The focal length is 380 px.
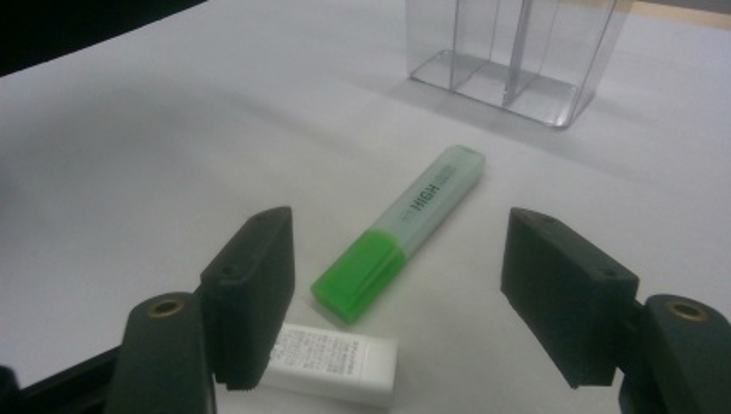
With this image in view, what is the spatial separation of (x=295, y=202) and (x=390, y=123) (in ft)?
0.299

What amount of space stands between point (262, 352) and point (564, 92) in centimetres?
22.4

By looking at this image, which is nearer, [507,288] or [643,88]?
[507,288]

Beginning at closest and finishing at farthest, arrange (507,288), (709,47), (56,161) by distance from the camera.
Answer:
(507,288) < (56,161) < (709,47)

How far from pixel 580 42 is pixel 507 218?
10.2cm

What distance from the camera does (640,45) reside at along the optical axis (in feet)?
0.995

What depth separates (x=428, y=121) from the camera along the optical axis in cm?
25.7

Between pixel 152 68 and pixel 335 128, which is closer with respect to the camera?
pixel 335 128

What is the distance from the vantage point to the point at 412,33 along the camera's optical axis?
0.269m

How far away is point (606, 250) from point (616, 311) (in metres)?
0.129

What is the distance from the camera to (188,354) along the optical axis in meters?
0.054

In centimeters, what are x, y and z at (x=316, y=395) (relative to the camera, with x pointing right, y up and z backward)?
(-1.9, -7.3, -14.4)

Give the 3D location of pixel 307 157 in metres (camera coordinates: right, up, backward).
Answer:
(-0.037, 0.032, -0.242)

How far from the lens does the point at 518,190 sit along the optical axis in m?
0.207

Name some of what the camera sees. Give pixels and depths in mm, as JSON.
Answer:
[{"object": "white eraser", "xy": [333, 363], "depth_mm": 131}, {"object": "green highlighter", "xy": [402, 232], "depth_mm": 177}]

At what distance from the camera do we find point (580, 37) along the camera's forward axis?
0.647 feet

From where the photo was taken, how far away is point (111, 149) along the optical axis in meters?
0.266

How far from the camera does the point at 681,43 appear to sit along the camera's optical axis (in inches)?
11.84
